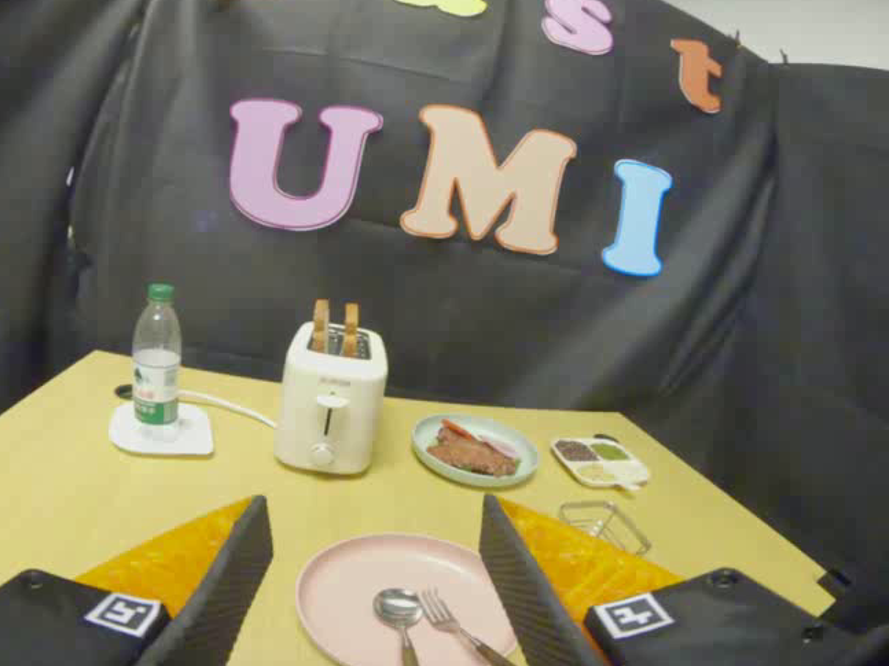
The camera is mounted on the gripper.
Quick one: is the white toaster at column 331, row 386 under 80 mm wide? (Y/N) N.
